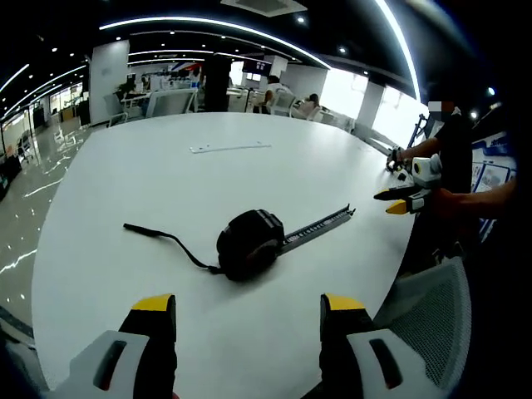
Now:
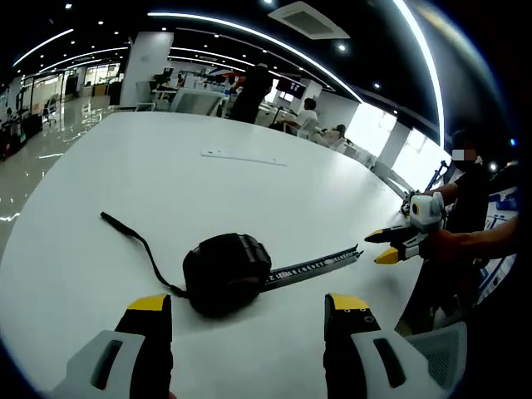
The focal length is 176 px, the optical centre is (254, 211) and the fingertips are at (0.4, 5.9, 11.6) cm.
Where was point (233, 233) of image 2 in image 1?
[252, 210]
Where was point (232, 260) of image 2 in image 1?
[255, 231]
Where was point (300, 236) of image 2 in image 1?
[299, 205]
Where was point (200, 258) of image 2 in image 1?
[231, 236]
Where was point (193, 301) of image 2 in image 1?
[227, 274]
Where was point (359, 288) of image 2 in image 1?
[357, 242]
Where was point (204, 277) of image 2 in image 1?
[235, 251]
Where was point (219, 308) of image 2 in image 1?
[249, 273]
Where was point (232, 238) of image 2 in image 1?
[252, 213]
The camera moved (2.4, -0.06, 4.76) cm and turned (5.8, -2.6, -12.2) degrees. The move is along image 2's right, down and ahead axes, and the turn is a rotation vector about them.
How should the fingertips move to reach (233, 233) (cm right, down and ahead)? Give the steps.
Match in image 1: (252, 210)
Lens distortion: small
Corrected for the turn = (252, 210) rotated by (-5.8, 2.6, 12.2) degrees = (258, 228)
Disparity in x = 258 - 233 = 25 px
Pixels from centre = 258 - 254 = 4 px
Depth = (focal length · move right - pixels from centre · move ahead) / disparity = (176 · 2.4 - 4 · 4.76) / 25 = (422.4 - 19.04) / 25 = 403.36 / 25 = 16.1 cm
Right of the camera = (x - centre x) · depth / focal length = (233 - 254) · 16.1 / 176 = -1.9 cm
Down from the camera = (y - centre y) · depth / focal length = (233 - 211) · 16.1 / 176 = 2.0 cm
Offset = (right, down, depth) - fingertips = (-1.9, 2.0, 16.1) - (0.4, 5.9, 11.6) = (-2.3, -3.9, 4.5) cm
Would the fingertips close on that exact spot? no
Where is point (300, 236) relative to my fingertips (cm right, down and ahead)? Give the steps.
Match in image 1: (299, 205)
Lens distortion: small
Corrected for the turn = (299, 205) rotated by (-5.8, 2.6, 12.2) degrees = (306, 233)
Disparity in x = 306 - 300 = 6 px, too small to triangulate
Depth ≈ 32.4 cm
Right of the camera ≈ 8.8 cm
Down from the camera ≈ 4.8 cm
Offset = (right, down, depth) - fingertips = (8.8, 4.8, 32.4) - (0.4, 5.9, 11.6) = (8.4, -1.1, 20.8) cm
Would the fingertips close on that exact spot? no
